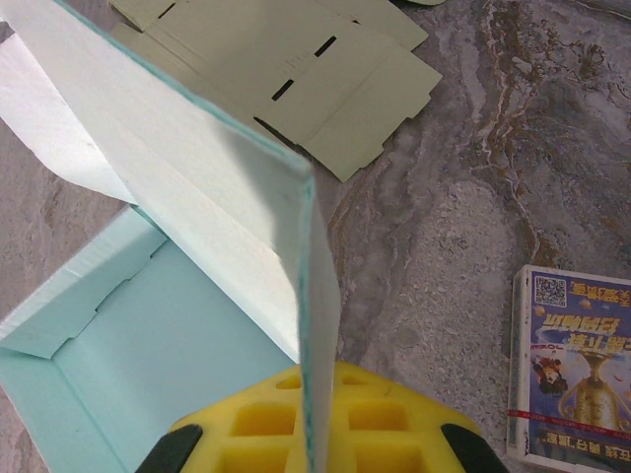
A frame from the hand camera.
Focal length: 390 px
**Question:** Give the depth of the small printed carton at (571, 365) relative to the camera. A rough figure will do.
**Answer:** 17 centimeters or so.

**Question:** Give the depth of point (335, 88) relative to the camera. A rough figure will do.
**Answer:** 26 centimeters or so.

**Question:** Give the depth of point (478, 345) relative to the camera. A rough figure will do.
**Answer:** 20 centimeters or so.

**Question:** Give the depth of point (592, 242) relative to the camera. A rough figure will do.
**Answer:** 21 centimeters or so.

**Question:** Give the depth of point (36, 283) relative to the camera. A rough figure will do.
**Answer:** 25 centimeters or so.

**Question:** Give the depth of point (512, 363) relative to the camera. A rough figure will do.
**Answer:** 19 centimeters or so.

